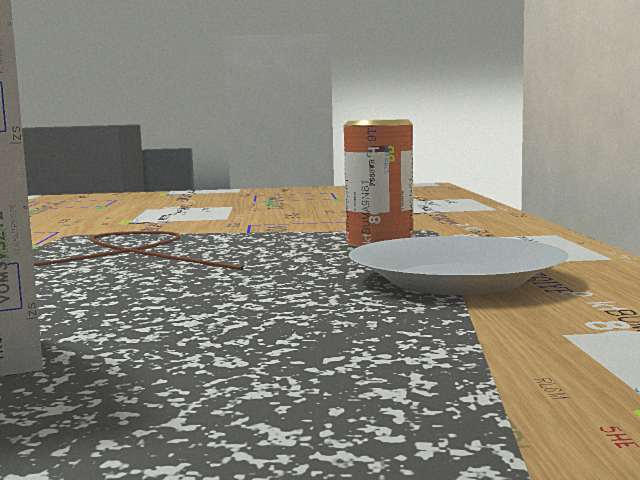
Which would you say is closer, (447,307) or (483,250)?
(447,307)

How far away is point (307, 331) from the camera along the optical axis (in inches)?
18.52

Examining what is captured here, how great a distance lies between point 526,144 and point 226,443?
1.19 metres

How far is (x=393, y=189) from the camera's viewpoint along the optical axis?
2.377 ft

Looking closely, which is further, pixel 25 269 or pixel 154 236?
pixel 154 236

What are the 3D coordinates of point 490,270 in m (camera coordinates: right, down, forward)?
(0.134, 0.024, 0.613)

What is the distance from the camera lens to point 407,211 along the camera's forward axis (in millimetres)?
738

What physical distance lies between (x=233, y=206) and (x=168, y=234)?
268 mm

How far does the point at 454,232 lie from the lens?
838 mm

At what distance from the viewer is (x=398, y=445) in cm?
30.7

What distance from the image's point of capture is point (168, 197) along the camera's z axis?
1283mm

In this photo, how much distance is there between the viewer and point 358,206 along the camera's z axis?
0.73 meters

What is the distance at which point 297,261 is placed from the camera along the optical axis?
2.276 feet

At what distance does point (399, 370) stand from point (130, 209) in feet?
2.65

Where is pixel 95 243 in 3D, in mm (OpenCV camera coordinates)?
(-237, 4, 821)

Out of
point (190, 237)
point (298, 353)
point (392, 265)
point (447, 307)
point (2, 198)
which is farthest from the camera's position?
point (190, 237)

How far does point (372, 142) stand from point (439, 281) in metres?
0.22
